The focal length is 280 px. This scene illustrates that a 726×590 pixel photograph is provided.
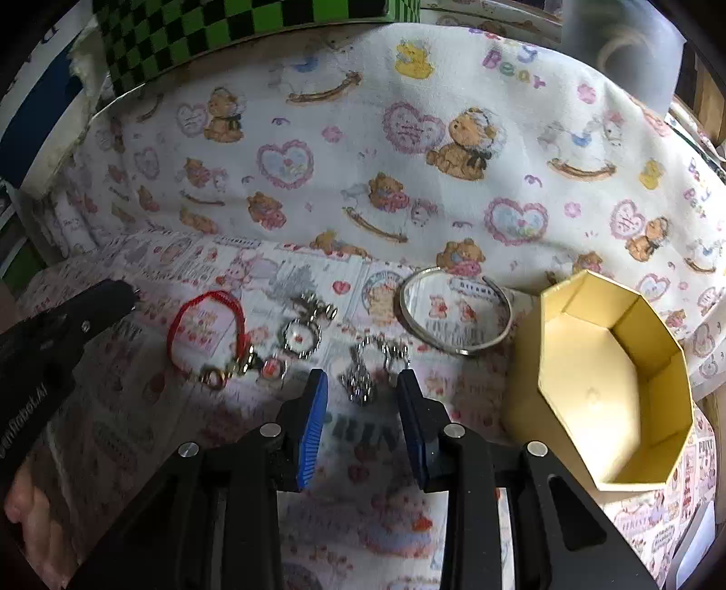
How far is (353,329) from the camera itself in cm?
14.7

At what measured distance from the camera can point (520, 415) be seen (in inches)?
3.82

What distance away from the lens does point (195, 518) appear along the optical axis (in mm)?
39

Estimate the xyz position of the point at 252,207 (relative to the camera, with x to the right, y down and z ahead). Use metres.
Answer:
(-0.075, -0.067, 0.169)

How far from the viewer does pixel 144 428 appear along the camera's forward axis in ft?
0.335

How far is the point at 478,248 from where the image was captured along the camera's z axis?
150mm

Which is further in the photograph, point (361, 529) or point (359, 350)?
point (359, 350)

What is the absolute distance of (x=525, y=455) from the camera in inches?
2.41

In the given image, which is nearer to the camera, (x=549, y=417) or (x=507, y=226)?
(x=549, y=417)

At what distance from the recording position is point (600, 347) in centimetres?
13.0

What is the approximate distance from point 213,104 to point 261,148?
43 mm

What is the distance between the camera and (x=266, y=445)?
6.6 cm

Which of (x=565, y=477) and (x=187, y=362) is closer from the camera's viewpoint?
(x=565, y=477)

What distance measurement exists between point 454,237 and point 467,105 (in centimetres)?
7.5

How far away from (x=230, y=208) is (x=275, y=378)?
125 mm

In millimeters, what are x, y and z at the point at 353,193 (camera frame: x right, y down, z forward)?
(-5, -63, 146)

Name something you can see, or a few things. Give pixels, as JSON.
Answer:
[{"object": "plain silver bangle", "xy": [456, 311]}, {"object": "open yellow octagonal box", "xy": [608, 390]}, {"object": "red cord bracelet", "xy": [207, 334]}]

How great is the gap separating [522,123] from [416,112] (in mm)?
48
